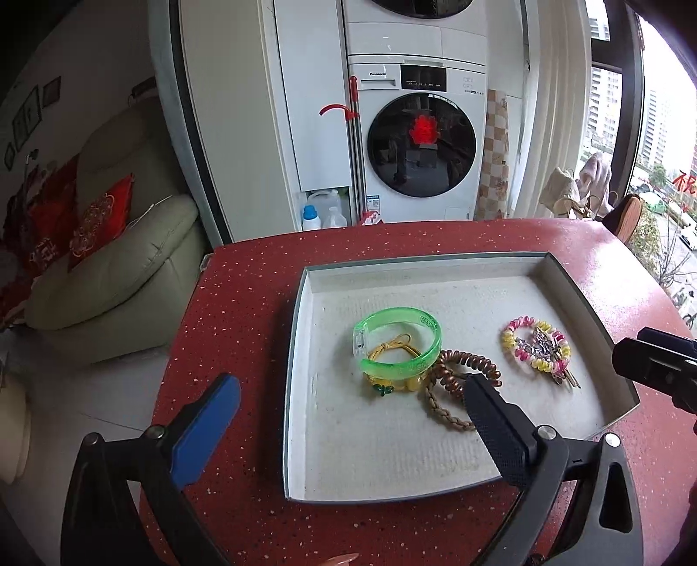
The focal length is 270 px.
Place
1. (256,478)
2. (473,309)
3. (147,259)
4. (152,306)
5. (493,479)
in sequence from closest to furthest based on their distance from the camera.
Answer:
1. (493,479)
2. (256,478)
3. (473,309)
4. (147,259)
5. (152,306)

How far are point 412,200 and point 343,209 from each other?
327 mm

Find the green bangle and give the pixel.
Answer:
(399,343)

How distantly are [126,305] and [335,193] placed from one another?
99.4 cm

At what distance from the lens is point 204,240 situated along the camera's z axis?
1009 millimetres

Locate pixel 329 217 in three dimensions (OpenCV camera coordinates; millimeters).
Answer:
(-96, -347, 1126)

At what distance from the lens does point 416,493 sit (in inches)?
5.60

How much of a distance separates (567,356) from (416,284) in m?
0.17

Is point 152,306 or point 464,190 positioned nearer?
point 152,306

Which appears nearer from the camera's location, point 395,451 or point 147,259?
point 395,451

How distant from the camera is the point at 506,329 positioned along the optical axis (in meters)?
0.22

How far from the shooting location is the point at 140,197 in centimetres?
87.0

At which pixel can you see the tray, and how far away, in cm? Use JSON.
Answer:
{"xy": [563, 291], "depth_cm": 23.6}

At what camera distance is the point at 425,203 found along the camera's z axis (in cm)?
120.0

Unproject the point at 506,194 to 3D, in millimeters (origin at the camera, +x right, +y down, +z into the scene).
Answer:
(825, -551, 1186)

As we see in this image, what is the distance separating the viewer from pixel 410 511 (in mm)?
135

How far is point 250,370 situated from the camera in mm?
229

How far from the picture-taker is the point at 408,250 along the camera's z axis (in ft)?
1.11

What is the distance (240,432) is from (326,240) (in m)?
0.27
